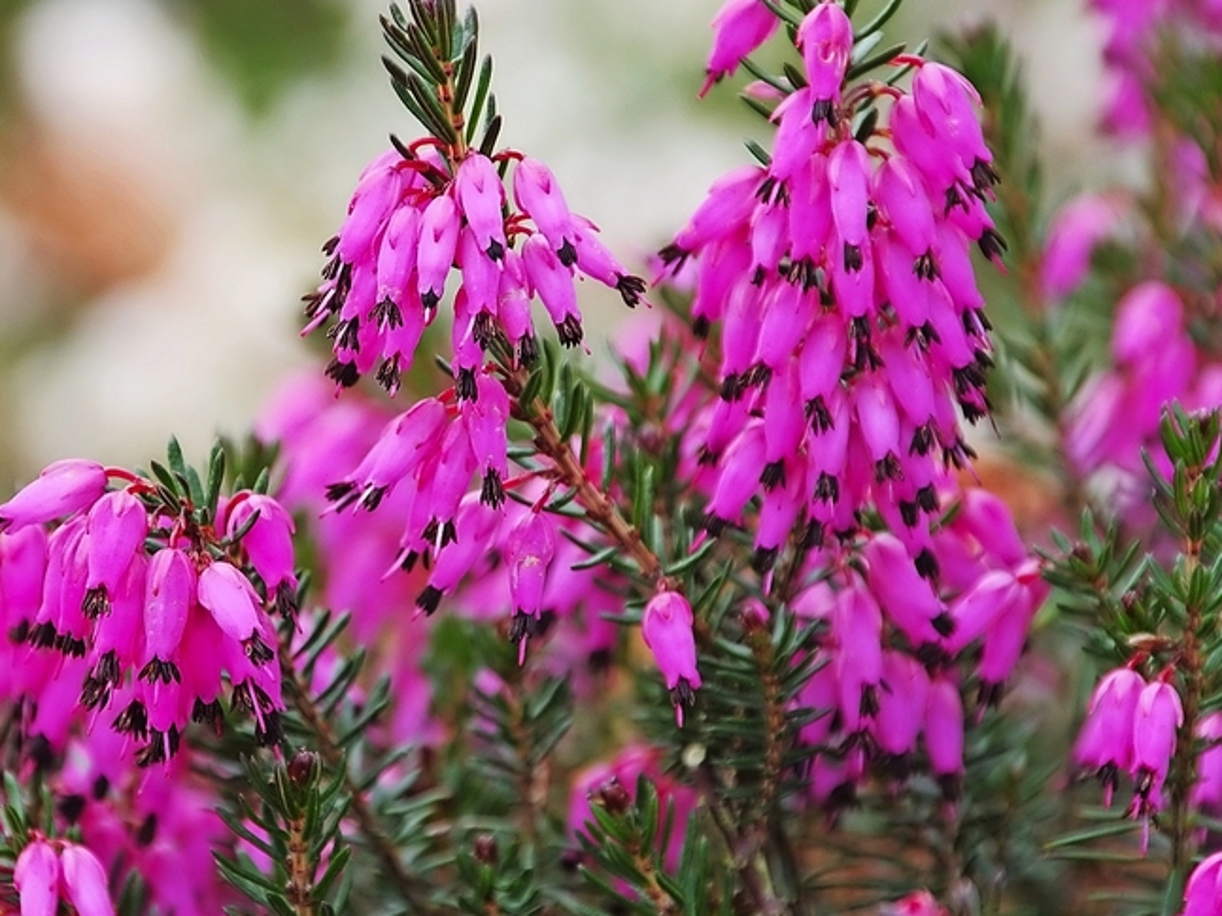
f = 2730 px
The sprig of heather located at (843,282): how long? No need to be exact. 3cm.
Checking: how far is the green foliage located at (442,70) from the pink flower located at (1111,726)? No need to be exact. Straight line: 6cm.
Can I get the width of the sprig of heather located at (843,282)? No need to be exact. Maybe 2cm.
